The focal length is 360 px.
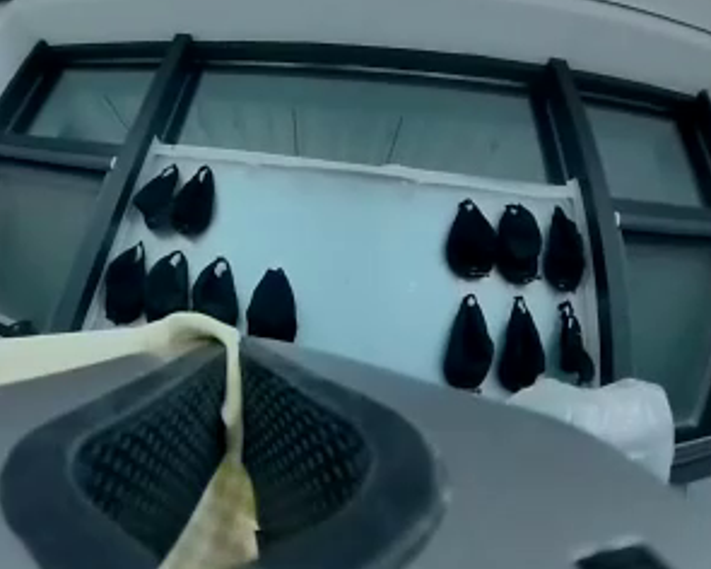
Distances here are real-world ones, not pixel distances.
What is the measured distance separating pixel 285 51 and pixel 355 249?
3.096 ft

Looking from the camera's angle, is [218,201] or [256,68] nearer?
[218,201]

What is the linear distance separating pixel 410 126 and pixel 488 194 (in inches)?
16.79

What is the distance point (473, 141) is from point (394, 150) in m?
0.35

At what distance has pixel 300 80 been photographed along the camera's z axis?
146.4 centimetres

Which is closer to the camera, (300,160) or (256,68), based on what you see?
(300,160)

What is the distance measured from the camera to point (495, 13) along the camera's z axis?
1.20 m

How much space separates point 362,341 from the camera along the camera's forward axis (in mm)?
1167

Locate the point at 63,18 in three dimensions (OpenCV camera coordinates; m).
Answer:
(-1.389, -1.253, 1.064)

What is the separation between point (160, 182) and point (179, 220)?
177 millimetres

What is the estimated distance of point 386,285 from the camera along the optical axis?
1.21 m

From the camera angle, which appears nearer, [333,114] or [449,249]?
[449,249]

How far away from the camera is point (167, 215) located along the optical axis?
1135mm

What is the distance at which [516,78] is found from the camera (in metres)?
1.48

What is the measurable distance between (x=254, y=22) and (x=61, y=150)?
1.01m

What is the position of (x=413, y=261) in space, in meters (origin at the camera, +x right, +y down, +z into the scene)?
(0.187, -0.070, 1.238)

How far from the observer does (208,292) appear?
1.08 meters

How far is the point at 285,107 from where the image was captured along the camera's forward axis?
1.42 metres

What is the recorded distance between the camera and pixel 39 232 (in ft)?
3.85

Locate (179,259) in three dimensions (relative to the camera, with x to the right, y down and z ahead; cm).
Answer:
(-57.6, -6.2, 113.1)

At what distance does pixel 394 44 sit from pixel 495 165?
65.5cm
